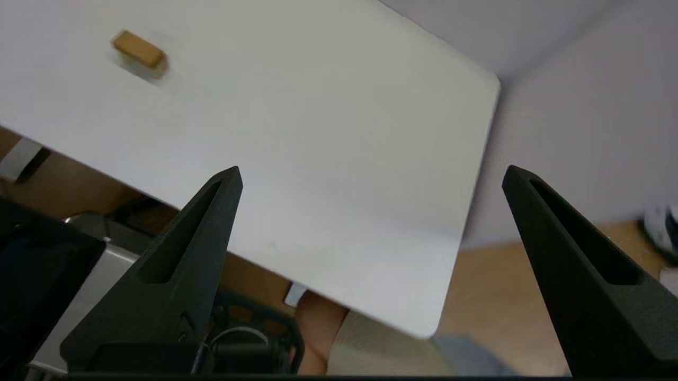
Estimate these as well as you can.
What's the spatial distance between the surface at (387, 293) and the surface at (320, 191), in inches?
7.8 inches
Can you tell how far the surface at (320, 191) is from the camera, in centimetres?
56.5 centimetres
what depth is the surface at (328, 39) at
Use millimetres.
663 millimetres
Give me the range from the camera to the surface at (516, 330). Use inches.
30.5 inches
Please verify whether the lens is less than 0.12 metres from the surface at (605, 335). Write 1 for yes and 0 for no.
1
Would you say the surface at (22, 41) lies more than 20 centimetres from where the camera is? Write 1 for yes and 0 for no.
1
